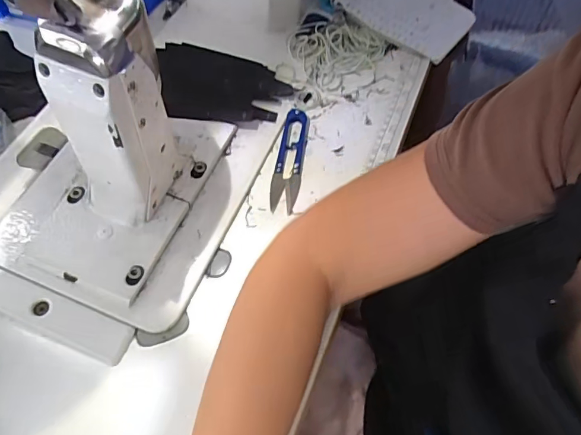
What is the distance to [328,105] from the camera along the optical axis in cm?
47.3

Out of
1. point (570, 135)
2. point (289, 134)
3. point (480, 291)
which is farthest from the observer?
point (289, 134)

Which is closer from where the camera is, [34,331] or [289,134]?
[34,331]

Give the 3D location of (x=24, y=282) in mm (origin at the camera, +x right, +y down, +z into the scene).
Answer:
(-217, 53, 364)

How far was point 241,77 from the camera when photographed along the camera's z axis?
0.469m

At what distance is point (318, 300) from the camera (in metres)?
0.296

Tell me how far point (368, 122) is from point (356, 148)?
0.036 m

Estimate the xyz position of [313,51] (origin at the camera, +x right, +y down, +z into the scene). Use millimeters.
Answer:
(25, -184, 500)

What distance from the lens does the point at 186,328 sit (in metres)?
0.358

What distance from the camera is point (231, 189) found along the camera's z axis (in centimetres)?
41.7

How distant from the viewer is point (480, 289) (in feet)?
1.005

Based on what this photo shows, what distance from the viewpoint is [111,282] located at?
36.3cm

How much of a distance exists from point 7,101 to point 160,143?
22.3cm

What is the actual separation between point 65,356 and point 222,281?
0.438 feet

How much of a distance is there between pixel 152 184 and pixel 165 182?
0.078 ft

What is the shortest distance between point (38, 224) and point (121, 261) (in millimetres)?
87

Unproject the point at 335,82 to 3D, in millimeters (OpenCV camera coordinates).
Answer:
(48, -146, 487)

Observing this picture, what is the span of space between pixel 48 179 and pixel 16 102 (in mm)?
116

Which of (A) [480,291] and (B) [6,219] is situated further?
(B) [6,219]

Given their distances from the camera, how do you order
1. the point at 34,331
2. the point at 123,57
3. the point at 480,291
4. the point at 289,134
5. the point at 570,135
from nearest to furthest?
the point at 570,135, the point at 123,57, the point at 480,291, the point at 34,331, the point at 289,134

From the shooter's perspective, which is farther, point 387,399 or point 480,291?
point 387,399

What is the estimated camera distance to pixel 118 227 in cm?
38.0

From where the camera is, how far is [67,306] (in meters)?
0.360
